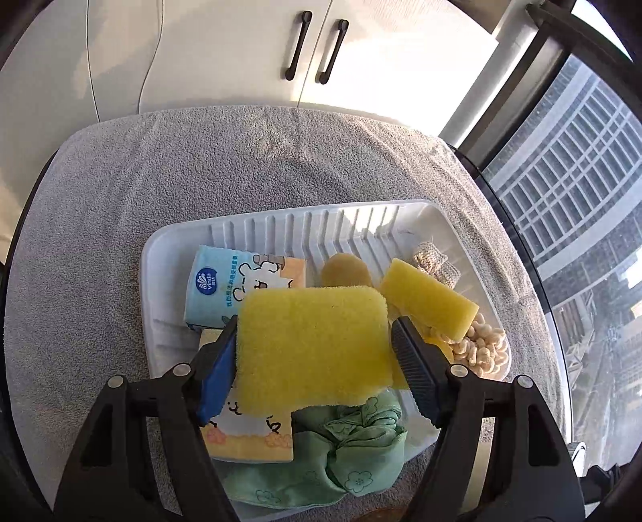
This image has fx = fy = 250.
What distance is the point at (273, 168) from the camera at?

Around 23.9 cm.

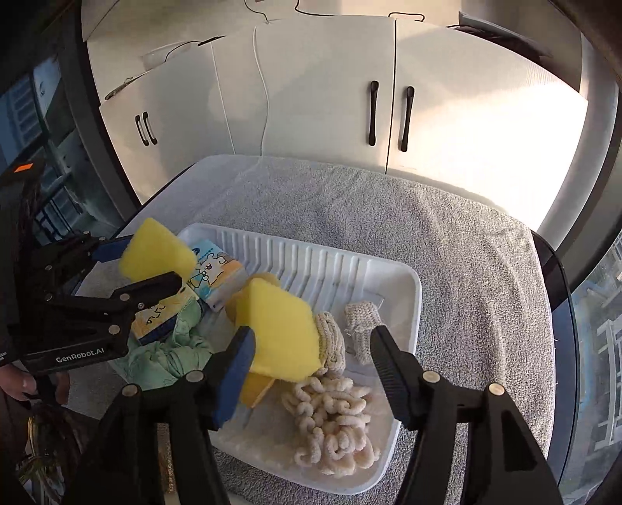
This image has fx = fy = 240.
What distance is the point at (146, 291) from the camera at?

Around 12.9 cm.

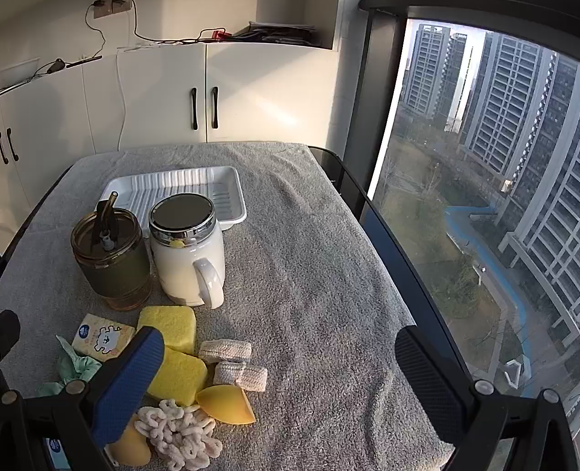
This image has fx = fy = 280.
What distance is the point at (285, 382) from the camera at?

Around 26.8 cm.

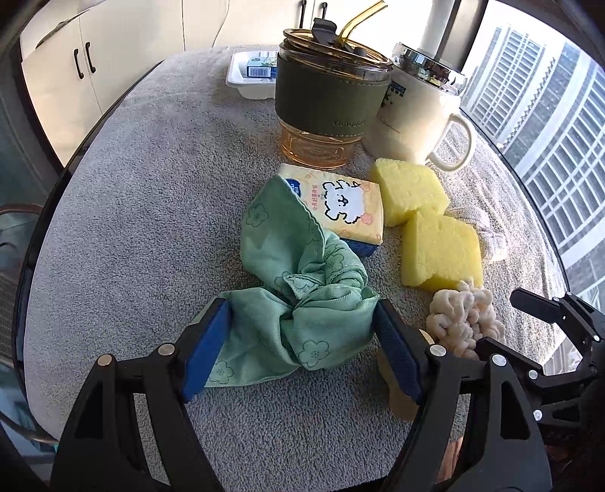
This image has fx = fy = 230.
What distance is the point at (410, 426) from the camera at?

Around 10.0 cm.

